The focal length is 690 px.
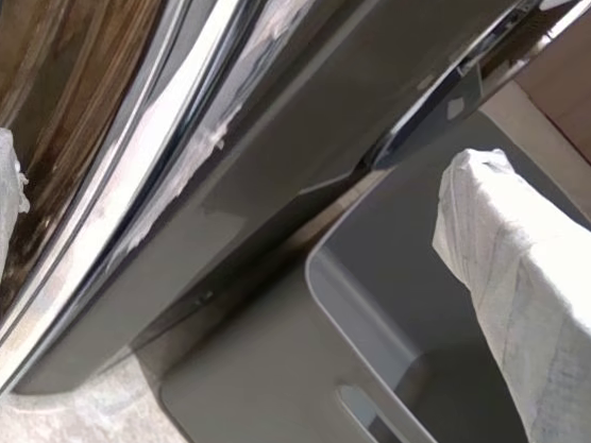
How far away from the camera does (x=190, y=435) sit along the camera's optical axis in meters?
0.696

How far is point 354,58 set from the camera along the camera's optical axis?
28.7cm

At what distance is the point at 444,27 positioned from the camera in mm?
287

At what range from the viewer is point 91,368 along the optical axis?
22.70 inches

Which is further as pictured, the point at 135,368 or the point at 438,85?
the point at 135,368

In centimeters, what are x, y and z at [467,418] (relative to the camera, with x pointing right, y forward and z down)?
(17.0, 75.9, 20.1)

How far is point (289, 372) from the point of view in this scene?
1.794 ft

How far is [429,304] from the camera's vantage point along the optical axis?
2.923 ft

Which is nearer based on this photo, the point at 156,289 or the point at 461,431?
the point at 156,289

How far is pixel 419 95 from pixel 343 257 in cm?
58.3

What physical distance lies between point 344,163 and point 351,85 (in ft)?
0.259

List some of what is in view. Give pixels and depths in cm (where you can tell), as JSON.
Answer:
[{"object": "grey laundry basket", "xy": [258, 401], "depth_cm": 59.1}, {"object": "washing machine door", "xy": [88, 18]}]

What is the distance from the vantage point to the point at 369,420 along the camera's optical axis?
520 mm

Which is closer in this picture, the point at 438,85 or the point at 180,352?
the point at 438,85

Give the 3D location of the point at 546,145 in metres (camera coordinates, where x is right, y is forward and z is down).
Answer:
(0.468, 1.421, -0.148)

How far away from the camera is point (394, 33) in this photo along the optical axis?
0.281 metres

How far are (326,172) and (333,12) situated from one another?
0.121 meters

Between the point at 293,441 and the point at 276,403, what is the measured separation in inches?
1.50
